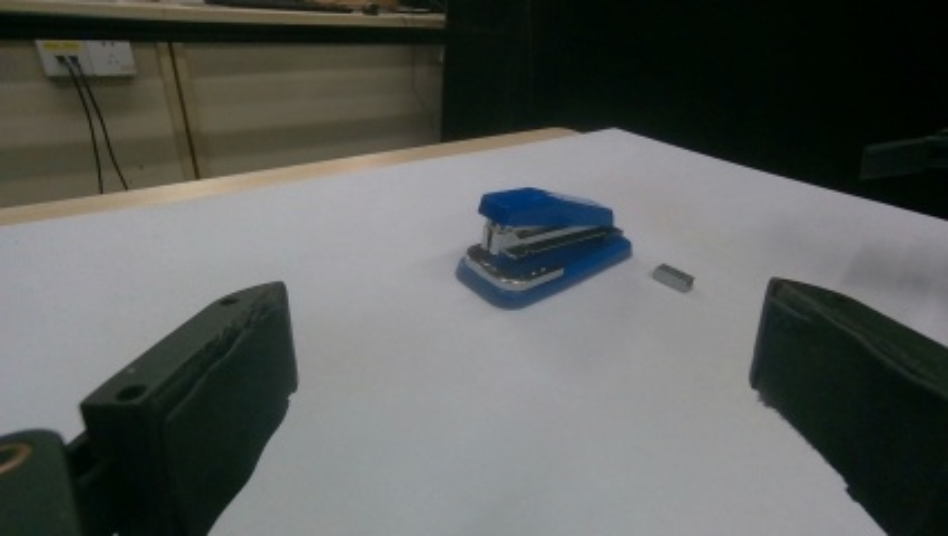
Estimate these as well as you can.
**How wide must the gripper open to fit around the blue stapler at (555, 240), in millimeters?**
About 70 mm.

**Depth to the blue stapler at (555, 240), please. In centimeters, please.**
About 31.8 cm.

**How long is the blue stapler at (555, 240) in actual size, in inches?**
About 4.3 in.

